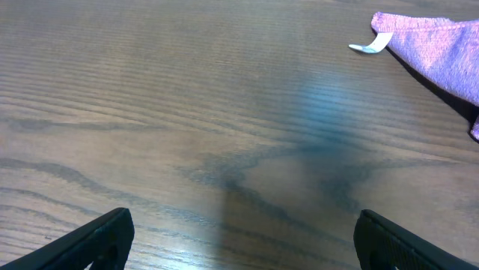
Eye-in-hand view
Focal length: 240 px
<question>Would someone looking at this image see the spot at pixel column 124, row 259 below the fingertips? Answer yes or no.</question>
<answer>Yes.</answer>
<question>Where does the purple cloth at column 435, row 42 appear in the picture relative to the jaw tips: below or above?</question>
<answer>Above.</answer>
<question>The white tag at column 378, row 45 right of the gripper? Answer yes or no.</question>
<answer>Yes.</answer>
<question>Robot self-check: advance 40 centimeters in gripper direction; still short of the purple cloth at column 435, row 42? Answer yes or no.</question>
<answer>No.</answer>
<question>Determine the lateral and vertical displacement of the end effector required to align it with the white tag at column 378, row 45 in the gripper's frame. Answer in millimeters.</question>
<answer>138 millimeters to the right / 47 millimeters up.</answer>
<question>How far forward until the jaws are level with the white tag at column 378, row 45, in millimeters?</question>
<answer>~187 millimeters.</answer>
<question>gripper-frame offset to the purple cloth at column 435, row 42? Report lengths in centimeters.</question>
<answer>18.1 centimeters to the right / 5.1 centimeters up / 16.9 centimeters forward.</answer>
